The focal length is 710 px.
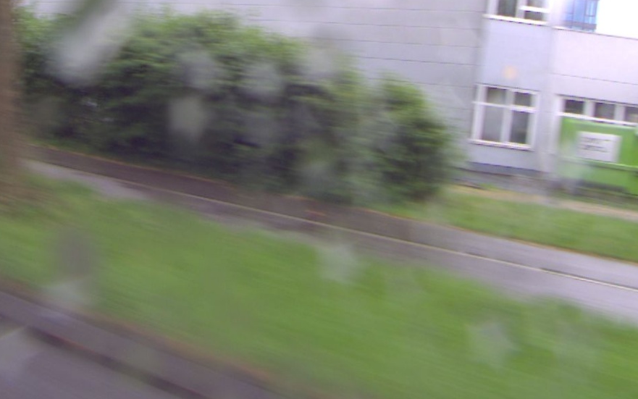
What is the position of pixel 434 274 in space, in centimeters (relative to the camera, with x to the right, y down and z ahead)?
(116, 71, 745)

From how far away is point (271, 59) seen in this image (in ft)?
46.4

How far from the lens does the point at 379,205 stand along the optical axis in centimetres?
1278

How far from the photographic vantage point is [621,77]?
28.6 m

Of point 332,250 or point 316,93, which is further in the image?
point 316,93

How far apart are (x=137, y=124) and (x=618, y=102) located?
20.8 meters

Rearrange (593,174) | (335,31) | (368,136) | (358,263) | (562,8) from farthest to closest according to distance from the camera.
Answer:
(562,8) → (593,174) → (335,31) → (368,136) → (358,263)

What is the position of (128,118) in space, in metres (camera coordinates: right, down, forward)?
(-4.23, -1.72, 15.49)

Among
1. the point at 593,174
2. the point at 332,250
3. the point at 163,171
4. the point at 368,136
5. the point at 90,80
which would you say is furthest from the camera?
the point at 593,174

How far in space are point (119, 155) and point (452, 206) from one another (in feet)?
24.7

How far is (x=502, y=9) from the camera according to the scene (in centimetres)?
3418

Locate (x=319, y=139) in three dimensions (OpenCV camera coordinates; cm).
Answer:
(-1, -110, 1352)

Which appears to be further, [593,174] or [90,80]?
[593,174]

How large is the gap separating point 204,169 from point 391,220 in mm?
4673

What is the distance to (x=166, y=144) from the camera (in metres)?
15.6

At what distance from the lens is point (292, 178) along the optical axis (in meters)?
14.1

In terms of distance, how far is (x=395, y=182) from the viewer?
13751mm

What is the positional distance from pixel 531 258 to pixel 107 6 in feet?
77.0

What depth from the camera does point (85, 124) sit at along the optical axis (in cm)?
1818

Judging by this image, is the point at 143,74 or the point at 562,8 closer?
the point at 143,74

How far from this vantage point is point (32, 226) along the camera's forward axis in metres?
7.45

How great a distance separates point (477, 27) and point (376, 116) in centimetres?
794

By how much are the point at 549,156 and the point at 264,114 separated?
706 inches
